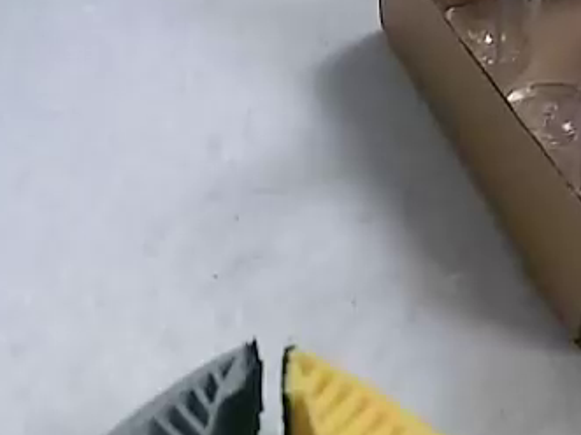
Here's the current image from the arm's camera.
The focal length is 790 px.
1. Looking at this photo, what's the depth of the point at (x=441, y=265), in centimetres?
Close to 22.9 cm.
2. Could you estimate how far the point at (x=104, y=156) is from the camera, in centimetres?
I'd estimate 27.9 cm.
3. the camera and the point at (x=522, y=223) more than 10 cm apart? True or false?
True.
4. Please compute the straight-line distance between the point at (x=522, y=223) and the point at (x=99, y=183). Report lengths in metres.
roughly 0.140 m
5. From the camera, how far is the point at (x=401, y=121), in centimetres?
Its depth is about 26.8 cm.
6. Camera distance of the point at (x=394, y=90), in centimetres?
The camera is 27.8 cm from the point at (x=394, y=90).
